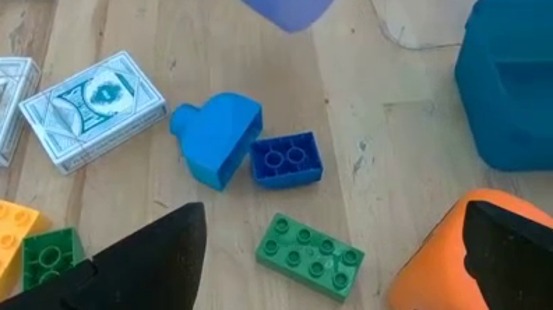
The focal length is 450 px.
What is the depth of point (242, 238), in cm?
31.0
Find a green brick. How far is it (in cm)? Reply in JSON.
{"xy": [316, 254], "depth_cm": 28.7}
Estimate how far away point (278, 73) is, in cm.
38.6
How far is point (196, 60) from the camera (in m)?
0.390
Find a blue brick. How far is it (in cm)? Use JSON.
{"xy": [286, 157], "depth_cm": 31.9}
